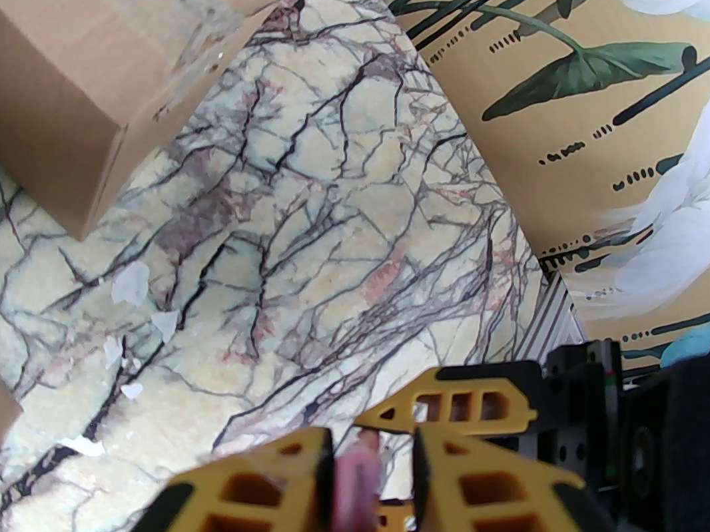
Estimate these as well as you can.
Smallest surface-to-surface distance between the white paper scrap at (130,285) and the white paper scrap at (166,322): 12 mm
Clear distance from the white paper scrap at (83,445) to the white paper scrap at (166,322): 93 mm
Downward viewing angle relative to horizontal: 48 deg
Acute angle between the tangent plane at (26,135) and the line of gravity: 2 deg
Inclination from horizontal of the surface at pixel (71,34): 10 deg
